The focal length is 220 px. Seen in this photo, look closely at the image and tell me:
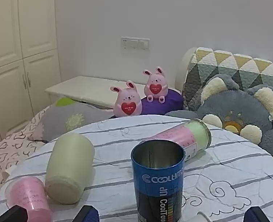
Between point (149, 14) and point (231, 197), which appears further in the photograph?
point (149, 14)

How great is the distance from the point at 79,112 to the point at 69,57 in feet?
2.903

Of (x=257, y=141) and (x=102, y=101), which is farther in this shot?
(x=102, y=101)

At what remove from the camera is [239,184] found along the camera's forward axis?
0.335m

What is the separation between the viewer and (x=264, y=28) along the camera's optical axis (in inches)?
38.33

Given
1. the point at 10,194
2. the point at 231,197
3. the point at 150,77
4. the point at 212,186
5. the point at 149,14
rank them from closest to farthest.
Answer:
the point at 10,194 → the point at 231,197 → the point at 212,186 → the point at 150,77 → the point at 149,14

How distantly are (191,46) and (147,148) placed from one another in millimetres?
1120

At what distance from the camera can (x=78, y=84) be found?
1.713 meters

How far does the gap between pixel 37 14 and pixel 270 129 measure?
1.960m

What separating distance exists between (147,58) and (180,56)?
24.7 centimetres

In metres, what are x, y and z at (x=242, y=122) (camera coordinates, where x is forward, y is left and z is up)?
(0.857, -0.435, -0.037)

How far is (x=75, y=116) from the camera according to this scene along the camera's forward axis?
1263 millimetres

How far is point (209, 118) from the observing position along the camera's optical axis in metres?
0.926

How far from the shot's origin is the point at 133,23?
1.449m

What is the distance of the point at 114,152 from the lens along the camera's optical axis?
1.473 feet

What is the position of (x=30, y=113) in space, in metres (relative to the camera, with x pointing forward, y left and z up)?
(1.944, 0.992, 0.015)

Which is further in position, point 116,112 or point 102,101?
point 102,101

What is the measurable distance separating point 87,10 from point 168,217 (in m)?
1.726

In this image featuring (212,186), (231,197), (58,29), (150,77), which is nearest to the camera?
(231,197)

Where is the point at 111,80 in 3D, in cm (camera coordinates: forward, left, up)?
(174.0, 19.6, 23.7)

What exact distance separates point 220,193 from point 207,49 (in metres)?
1.002

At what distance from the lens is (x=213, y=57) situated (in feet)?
3.612

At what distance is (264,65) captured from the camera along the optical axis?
0.971 metres
